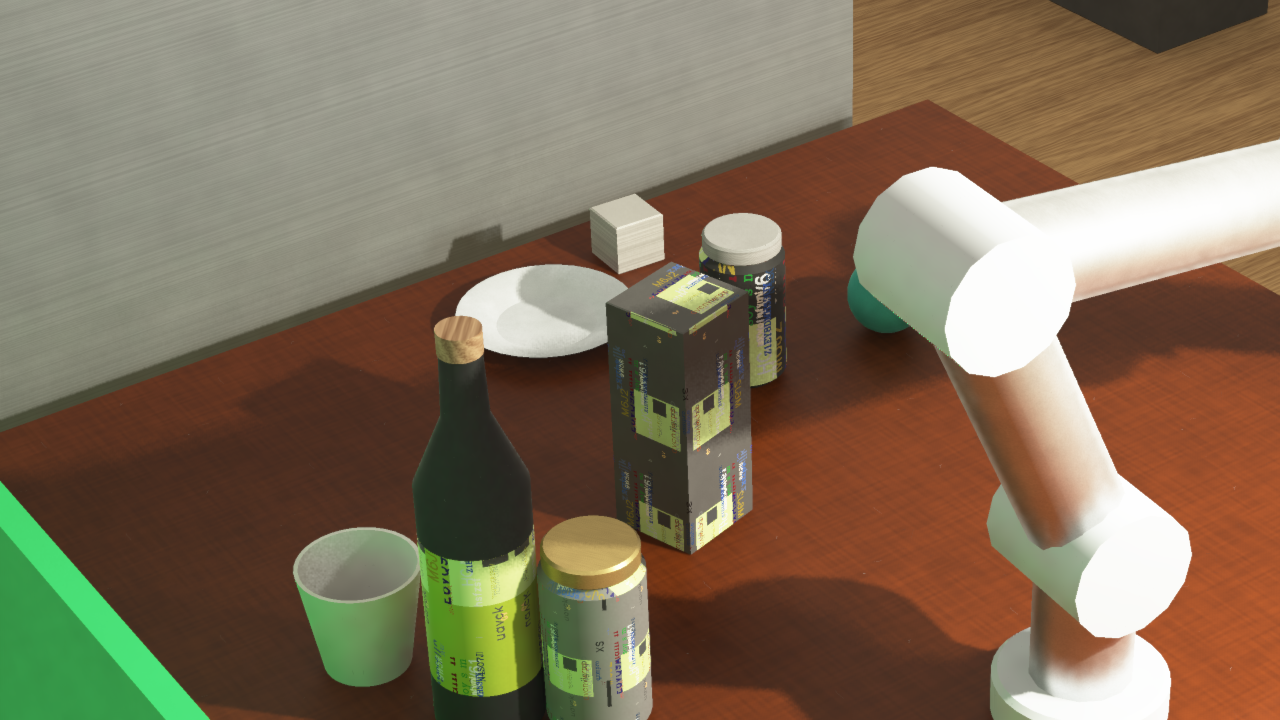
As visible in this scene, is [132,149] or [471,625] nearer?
[471,625]

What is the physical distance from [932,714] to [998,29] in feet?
9.201

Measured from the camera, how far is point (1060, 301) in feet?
5.278

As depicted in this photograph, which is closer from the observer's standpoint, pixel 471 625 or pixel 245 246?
pixel 471 625

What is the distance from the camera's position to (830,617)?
1.961 meters

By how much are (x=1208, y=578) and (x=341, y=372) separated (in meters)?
0.719

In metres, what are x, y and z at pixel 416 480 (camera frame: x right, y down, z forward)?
(-0.143, 0.077, 1.783)

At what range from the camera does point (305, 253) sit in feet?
8.086

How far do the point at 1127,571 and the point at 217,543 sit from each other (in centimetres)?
69.6

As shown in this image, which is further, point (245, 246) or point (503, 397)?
point (245, 246)

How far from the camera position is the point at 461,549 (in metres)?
1.775

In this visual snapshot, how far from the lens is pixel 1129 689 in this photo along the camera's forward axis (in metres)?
1.826

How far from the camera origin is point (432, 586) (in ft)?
5.922

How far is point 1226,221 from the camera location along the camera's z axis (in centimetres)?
174.5

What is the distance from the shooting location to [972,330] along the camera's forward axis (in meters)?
1.585

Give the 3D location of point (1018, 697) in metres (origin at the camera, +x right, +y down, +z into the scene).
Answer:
(0.247, 0.221, 1.823)

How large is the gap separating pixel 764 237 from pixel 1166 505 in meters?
0.370

